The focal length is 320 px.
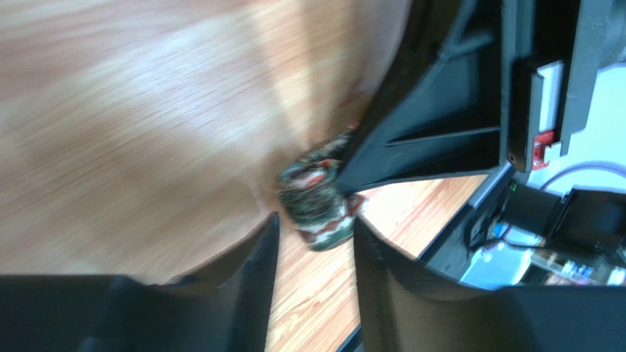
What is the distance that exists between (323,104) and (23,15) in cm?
11.2

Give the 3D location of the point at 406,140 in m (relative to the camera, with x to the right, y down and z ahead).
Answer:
(0.041, -0.018, 0.147)

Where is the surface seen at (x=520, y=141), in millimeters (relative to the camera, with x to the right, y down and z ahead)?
(85, -16, 132)

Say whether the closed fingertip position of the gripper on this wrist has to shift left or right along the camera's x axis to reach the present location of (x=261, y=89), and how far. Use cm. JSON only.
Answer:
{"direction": "left", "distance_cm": 2.3}

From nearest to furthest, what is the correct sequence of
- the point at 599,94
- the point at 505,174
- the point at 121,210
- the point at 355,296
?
the point at 121,210
the point at 355,296
the point at 505,174
the point at 599,94

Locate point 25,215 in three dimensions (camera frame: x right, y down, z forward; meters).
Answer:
(-0.087, 0.011, 0.094)

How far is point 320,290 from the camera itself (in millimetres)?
218

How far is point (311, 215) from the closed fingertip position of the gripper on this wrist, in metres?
0.005

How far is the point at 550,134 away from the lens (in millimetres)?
128

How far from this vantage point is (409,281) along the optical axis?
7.3cm

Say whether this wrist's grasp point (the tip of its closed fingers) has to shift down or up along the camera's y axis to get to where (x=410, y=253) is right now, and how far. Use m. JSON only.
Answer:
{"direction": "down", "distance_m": 0.053}

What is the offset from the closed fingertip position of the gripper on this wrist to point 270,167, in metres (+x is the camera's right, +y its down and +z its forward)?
(-0.022, -0.024, 0.003)

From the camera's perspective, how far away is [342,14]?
15.1 centimetres

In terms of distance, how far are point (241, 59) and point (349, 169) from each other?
7.0 cm

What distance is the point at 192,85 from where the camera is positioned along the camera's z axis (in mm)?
115

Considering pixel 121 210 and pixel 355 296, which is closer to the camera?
pixel 121 210

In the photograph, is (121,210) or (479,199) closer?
(121,210)

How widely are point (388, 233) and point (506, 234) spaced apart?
27.7 cm

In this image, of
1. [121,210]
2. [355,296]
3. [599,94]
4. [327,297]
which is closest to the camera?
[121,210]

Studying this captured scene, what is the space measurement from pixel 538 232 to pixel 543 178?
19.9 centimetres

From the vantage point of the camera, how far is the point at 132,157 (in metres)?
0.11

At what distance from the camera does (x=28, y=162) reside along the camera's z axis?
9.1 centimetres

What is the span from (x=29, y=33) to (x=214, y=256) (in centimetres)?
10.2

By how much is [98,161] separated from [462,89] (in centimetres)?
14.3

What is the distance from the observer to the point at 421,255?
0.33m

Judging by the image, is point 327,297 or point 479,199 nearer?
point 327,297

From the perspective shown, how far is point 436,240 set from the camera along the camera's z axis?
1.128 feet
